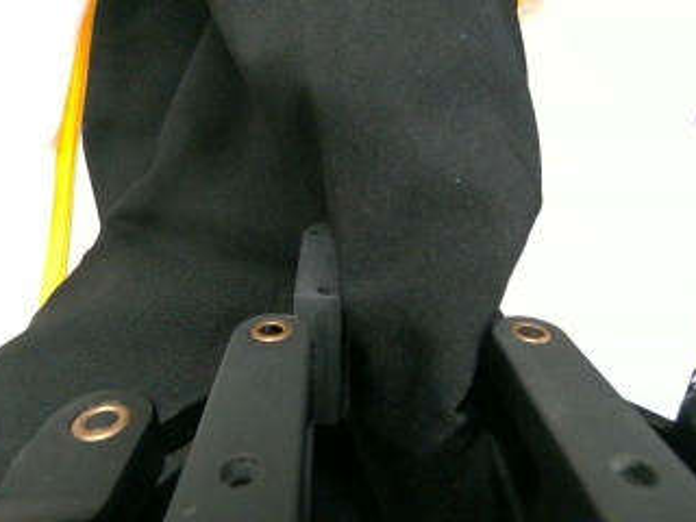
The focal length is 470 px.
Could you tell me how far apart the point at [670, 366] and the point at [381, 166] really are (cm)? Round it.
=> 15
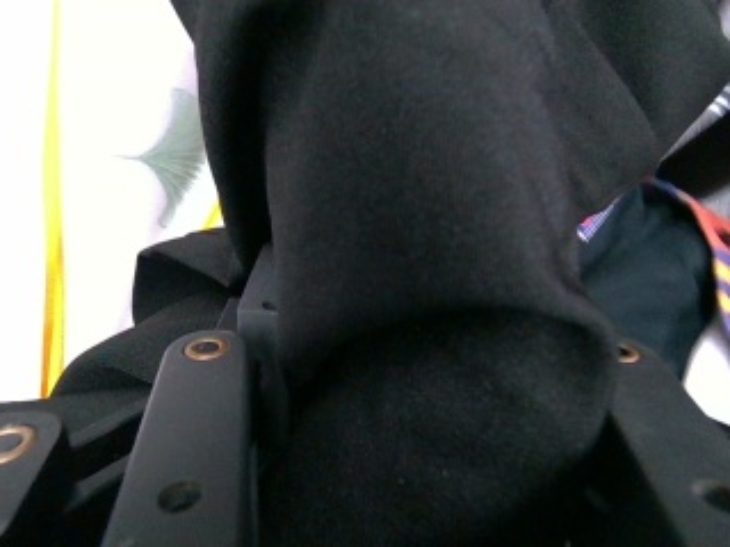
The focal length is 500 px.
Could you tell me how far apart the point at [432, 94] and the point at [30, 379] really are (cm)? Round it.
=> 17
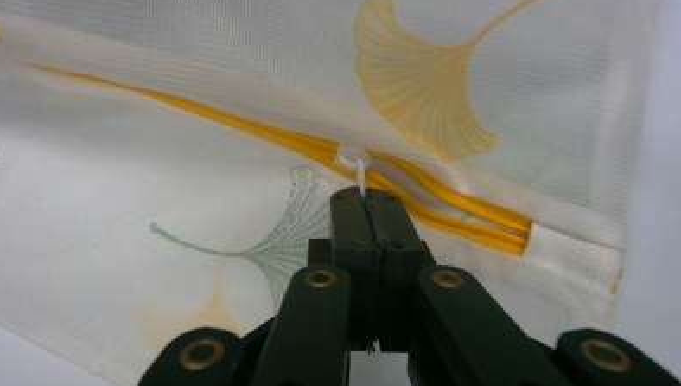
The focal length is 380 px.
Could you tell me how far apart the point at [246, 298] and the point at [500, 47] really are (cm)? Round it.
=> 12
